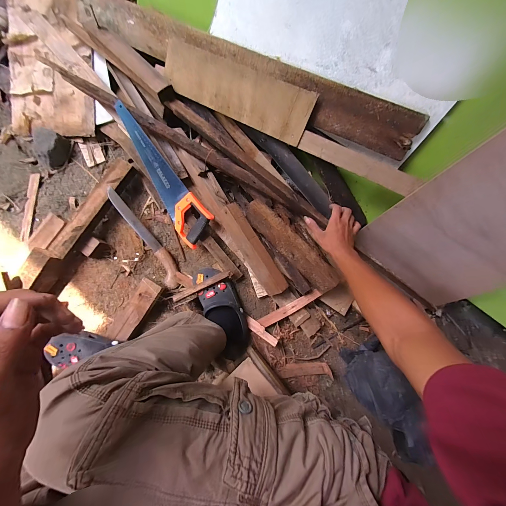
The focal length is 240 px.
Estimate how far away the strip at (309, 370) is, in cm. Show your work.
Opposite edges: (278, 371), (332, 372)
Actual size ≈ 16.1 cm
Size in the image = √((332 − 278)² + (372 − 371)²) = 54 px
Depth = focal length × actual size ÷ size in the image = 240 × 16.1 ÷ 54 = 71.6 cm
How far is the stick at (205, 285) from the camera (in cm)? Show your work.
Opposite edges: (172, 299), (230, 272)
Actual size ≈ 19.2 cm
Size in the image = √((230 − 172)² + (299 − 272)²) = 64 px
Depth = focal length × actual size ÷ size in the image = 240 × 19.2 ÷ 64 = 72.0 cm
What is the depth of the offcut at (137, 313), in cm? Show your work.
Opposite edges: (154, 282), (112, 339)
Actual size ≈ 21.4 cm
Size in the image = √((154 − 112)² + (339 − 282)²) = 71 px
Depth = focal length × actual size ÷ size in the image = 240 × 21.4 ÷ 71 = 72.3 cm
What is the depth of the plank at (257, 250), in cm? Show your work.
Opposite edges: (224, 206), (281, 293)
Actual size ≈ 30.2 cm
Size in the image = √((281 − 224)² + (293 − 206)²) = 104 px
Depth = focal length × actual size ÷ size in the image = 240 × 30.2 ÷ 104 = 69.7 cm
